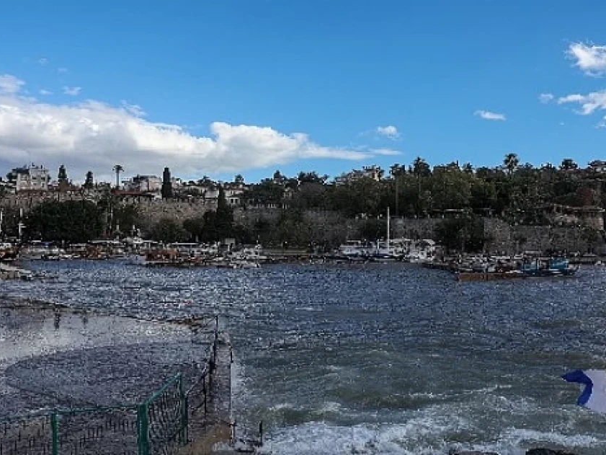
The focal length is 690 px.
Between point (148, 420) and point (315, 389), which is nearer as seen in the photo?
point (148, 420)

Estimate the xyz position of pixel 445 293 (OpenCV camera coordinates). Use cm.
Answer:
(907, 422, 4350)

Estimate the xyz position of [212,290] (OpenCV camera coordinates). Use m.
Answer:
(-5.87, 4.06, 44.64)

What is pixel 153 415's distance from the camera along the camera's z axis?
34.2 ft

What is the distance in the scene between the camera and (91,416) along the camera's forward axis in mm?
11484

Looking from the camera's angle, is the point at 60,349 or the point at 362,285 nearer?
the point at 60,349

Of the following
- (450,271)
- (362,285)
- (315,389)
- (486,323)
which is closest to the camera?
(315,389)

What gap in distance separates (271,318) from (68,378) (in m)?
14.8

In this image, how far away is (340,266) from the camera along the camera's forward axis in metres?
77.4

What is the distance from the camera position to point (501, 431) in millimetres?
12207

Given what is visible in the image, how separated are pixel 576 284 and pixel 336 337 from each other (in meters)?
34.6

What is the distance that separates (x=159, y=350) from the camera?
1885 cm

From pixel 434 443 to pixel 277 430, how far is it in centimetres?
272

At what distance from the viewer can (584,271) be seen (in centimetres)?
6927

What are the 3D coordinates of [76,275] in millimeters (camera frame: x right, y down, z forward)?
(-18112, 3863, 55310)

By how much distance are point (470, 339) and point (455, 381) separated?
306 inches

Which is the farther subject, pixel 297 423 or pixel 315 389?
pixel 315 389

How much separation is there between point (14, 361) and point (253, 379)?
18.8ft

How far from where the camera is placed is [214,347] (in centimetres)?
1685

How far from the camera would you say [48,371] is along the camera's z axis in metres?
15.5

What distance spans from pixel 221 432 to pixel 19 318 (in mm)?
16346

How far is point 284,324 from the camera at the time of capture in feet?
89.3

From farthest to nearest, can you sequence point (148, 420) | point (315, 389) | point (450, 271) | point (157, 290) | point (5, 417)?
point (450, 271)
point (157, 290)
point (315, 389)
point (5, 417)
point (148, 420)
